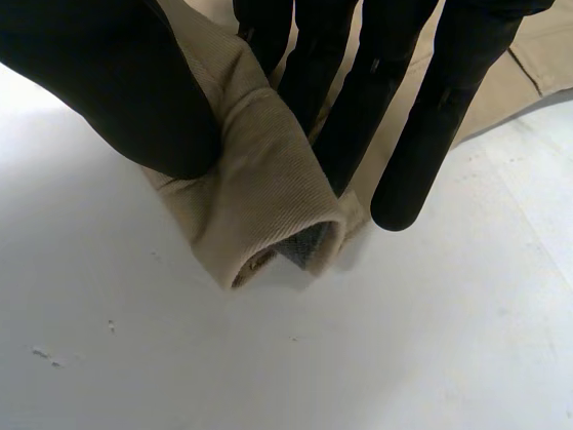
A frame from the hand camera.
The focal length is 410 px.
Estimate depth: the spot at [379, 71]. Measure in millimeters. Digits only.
140
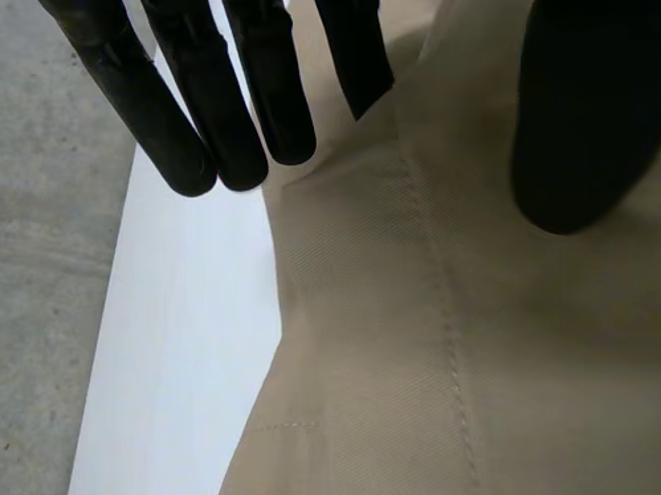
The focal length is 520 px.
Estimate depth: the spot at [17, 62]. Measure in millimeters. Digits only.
493
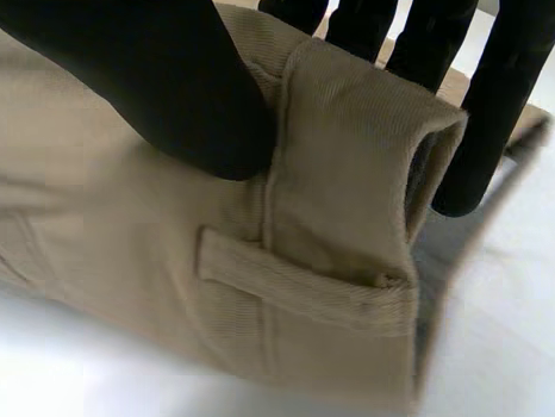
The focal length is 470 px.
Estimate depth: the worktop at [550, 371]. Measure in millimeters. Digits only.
188
